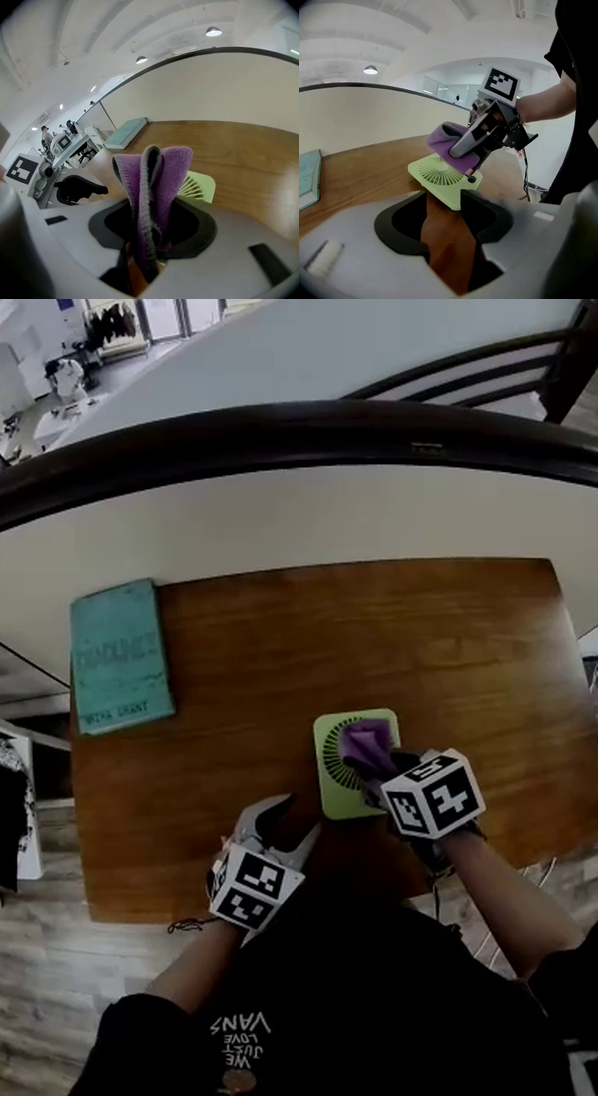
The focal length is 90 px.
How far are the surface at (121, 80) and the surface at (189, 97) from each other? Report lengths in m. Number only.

5.374

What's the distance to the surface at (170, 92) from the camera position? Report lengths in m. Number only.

0.332

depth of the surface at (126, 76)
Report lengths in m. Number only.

3.839

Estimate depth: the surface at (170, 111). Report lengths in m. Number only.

0.401

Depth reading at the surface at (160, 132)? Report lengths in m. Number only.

0.391

